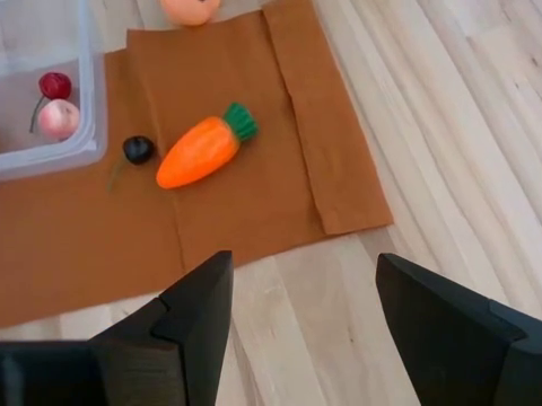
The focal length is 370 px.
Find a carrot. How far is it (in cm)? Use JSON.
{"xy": [206, 148], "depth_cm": 29.0}
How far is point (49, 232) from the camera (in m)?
0.311
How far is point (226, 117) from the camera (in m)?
0.302
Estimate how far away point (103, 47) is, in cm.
35.8
